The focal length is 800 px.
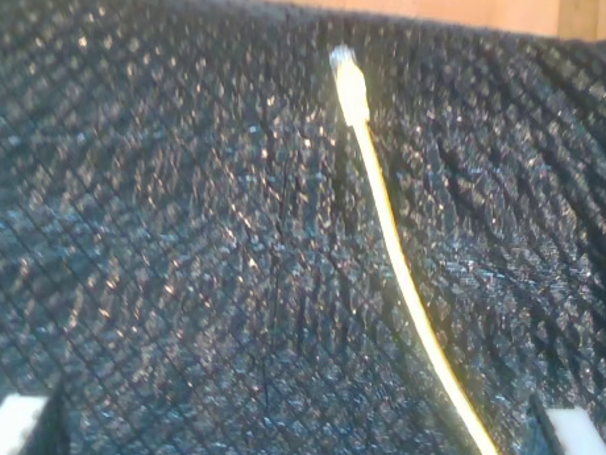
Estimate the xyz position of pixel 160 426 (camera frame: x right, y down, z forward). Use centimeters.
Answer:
(-5.8, 8.1, 32.8)

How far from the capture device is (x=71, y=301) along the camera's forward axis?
34.2 centimetres

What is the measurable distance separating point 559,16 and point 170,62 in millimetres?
267

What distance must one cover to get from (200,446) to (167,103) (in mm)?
153

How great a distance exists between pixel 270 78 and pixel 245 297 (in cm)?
10.5

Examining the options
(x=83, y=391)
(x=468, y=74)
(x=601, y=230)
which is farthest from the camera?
(x=468, y=74)

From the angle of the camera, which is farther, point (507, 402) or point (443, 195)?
point (443, 195)

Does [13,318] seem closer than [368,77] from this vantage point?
Yes

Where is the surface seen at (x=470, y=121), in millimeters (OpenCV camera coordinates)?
(77, -49, 370)

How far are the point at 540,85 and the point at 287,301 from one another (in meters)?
0.158

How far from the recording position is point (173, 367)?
335mm

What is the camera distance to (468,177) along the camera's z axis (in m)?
0.362

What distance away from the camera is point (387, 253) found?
1.150 feet

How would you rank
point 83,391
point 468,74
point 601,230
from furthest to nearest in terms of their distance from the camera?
point 468,74 > point 601,230 > point 83,391

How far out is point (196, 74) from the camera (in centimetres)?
37.5

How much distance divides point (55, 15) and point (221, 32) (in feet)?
0.261

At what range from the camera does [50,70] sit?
374 mm

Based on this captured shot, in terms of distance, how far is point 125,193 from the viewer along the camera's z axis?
356 millimetres

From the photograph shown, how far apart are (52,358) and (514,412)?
0.630ft

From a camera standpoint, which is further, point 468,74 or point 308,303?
point 468,74

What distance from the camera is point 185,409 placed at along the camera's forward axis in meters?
0.330

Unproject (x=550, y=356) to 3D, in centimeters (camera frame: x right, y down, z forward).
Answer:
(10.3, 5.4, 33.9)

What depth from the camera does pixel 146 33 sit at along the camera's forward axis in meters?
0.382
